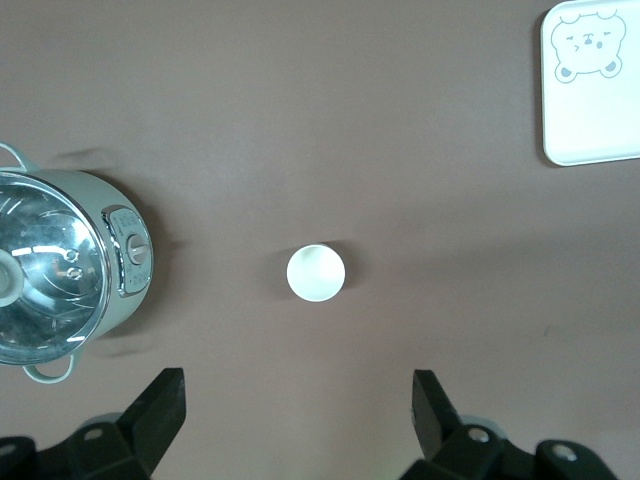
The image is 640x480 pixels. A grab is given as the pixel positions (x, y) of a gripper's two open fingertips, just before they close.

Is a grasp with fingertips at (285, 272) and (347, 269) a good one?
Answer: Yes

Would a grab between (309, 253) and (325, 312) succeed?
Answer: No

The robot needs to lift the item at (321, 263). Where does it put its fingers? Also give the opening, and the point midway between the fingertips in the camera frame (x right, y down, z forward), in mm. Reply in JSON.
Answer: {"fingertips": [[284, 263], [347, 272]], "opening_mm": 90, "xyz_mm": [-10, 33, 548]}

